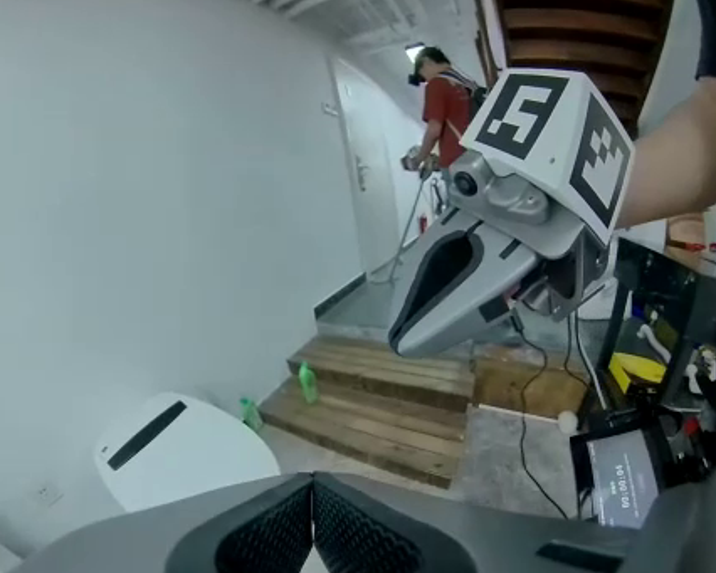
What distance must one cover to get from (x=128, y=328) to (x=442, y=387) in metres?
1.346

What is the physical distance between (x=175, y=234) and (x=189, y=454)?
83.6 centimetres

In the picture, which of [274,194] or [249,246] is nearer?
[249,246]

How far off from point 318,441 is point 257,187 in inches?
53.43

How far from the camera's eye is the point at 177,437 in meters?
0.536

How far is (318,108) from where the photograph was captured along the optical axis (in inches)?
73.79

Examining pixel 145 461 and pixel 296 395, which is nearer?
pixel 145 461

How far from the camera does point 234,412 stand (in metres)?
1.081

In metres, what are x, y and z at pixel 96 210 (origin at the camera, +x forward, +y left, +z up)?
(0.601, 0.852, 0.316)

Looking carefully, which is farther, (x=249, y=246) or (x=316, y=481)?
(x=249, y=246)

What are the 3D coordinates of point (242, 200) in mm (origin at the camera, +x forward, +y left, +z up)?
(1211, 562, 455)

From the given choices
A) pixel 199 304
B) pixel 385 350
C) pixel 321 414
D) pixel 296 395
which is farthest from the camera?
pixel 385 350

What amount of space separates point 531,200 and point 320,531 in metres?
0.194

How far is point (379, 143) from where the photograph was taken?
288.1 cm

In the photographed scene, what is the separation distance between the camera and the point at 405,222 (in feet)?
12.029

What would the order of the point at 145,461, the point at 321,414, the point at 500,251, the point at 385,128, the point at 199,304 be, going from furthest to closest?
the point at 385,128, the point at 321,414, the point at 199,304, the point at 145,461, the point at 500,251

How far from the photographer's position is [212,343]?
3.302ft

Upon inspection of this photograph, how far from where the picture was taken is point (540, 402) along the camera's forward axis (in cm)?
107.5

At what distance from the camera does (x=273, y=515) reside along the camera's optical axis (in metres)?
0.063

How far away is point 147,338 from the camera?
738 mm

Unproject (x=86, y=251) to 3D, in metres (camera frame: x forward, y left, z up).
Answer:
(0.568, 0.867, 0.173)

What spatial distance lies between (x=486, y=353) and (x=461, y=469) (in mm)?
560

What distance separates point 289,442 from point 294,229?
1255mm
